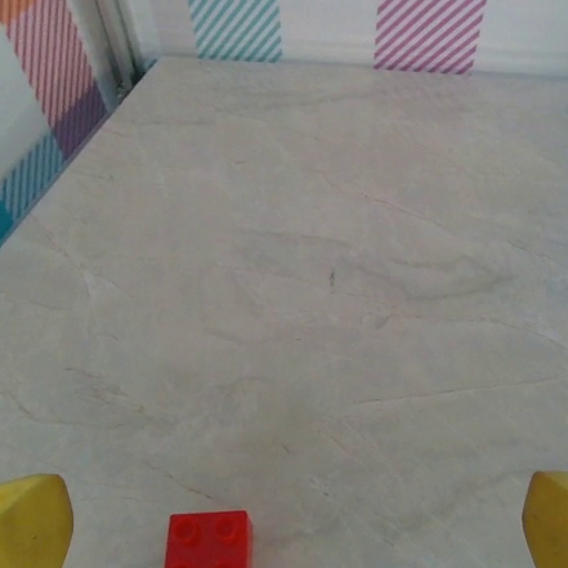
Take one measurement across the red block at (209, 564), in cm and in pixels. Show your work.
Physical span ≈ 3.2 cm
Opposite edges: (165, 564), (250, 564)
Span in pixels = 250 − 165 = 85 px
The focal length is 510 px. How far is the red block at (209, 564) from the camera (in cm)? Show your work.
Distance = focal length × physical span / span in pixels = 510 × 3.2 / 85 = 19.2 cm
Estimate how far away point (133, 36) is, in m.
0.498
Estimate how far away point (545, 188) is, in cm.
34.1
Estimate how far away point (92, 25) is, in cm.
47.7
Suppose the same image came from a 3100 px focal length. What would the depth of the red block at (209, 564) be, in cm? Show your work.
Distance = focal length × physical span / span in pixels = 3100 × 3.2 / 85 = 116.7 cm
